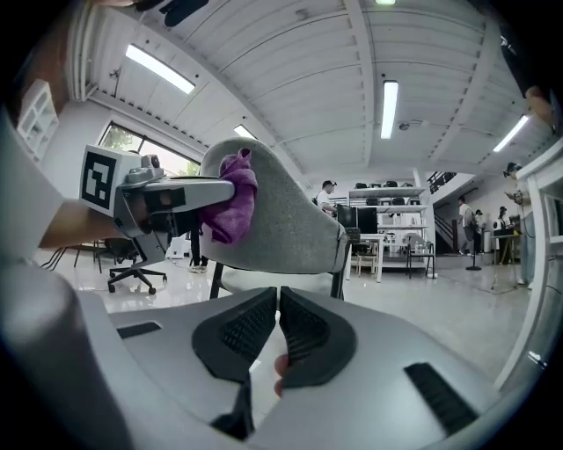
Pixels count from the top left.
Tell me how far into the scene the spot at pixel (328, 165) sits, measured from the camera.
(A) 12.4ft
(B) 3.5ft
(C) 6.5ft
(A)
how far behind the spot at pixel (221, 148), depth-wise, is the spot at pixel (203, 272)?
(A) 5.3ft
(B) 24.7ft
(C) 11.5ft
(A)
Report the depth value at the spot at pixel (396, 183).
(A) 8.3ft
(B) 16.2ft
(A)
